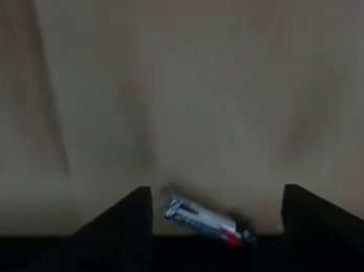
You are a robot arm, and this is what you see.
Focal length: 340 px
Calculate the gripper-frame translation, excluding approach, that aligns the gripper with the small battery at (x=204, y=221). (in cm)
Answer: left 0.1 centimetres; down 1.8 centimetres
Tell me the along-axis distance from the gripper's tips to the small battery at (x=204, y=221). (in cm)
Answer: 1.3 centimetres
